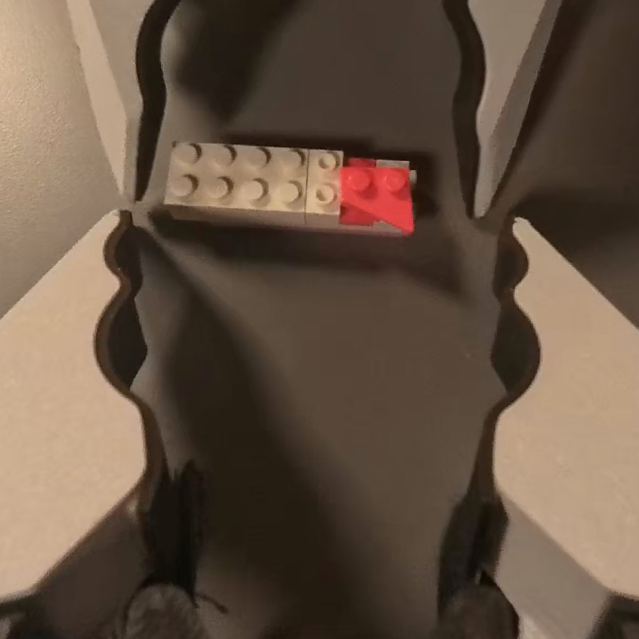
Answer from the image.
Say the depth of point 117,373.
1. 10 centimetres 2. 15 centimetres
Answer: 1. 10 centimetres
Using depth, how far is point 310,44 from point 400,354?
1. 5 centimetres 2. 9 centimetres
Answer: 2. 9 centimetres
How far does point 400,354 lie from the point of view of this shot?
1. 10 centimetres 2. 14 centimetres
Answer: 2. 14 centimetres
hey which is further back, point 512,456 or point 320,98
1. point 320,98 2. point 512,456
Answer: 1. point 320,98
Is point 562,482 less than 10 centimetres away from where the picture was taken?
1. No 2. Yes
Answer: 2. Yes
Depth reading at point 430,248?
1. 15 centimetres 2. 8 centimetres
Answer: 1. 15 centimetres
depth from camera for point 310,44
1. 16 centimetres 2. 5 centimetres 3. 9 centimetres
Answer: 1. 16 centimetres
